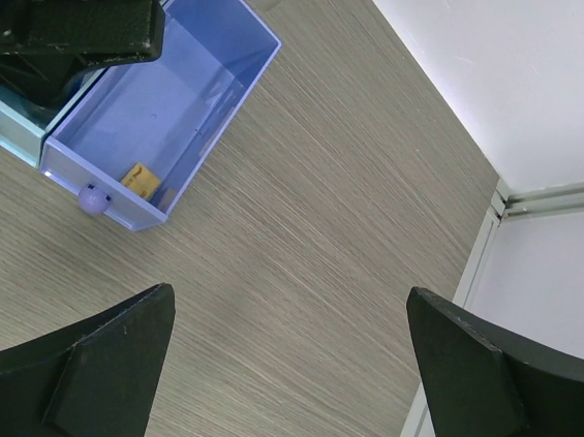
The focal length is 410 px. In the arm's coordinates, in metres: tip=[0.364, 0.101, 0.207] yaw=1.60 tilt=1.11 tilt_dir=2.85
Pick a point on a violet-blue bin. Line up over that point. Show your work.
Violet-blue bin: at (157, 114)
Where the gripper would land: (155, 299)
Offset right in the picture ≈ -0.009 m
Offset up in the picture ≈ 0.143 m
Picture right, in the arm's axes = (cos(yaw), sin(yaw)) = (cos(1.60), sin(1.60)) = (-0.029, 1.000)
Picture up, in the arm's axes = (-sin(yaw), cos(yaw)) = (-1.000, -0.029)
Move = offset right × picture right + offset up × picture up = -0.009 × (-0.029, 1.000) + 0.143 × (-1.000, -0.029) = (-0.143, -0.013) m
Goal = tip + move = (0.364, 0.101) + (-0.143, -0.013) = (0.221, 0.088) m
Length of the move = √((-0.143)² + (-0.013)²) = 0.144 m
Already lined up (within 0.02 m)? 0.144 ≥ 0.02, so no
